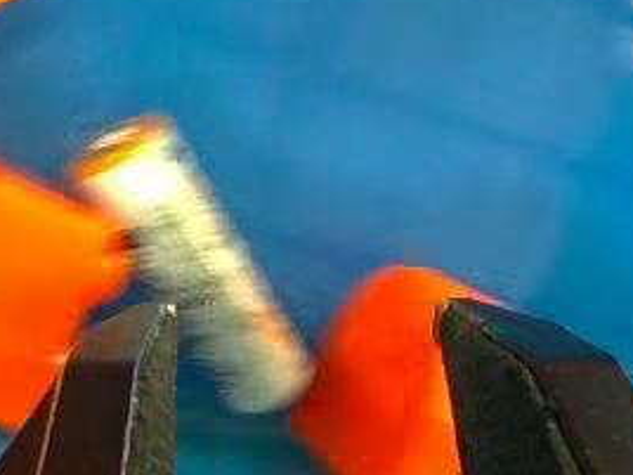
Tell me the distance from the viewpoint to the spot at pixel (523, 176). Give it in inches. Approx. 6.4 in.
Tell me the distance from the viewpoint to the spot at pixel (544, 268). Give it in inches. Approx. 6.6 in.
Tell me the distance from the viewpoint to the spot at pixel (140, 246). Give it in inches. Approx. 5.0 in.
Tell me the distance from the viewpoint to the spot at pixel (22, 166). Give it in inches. Approx. 4.8 in.
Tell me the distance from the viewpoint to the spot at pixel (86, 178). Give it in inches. Approx. 4.9 in.
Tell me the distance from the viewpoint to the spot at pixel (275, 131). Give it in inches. Approx. 5.5 in.
